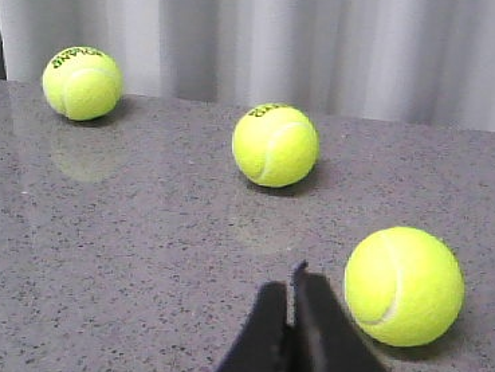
From the viewpoint of this photo, the ball at pixel (x=404, y=289) is 35.2 cm away.
The estimated width of the ball at pixel (x=404, y=289) is 6.6 cm.
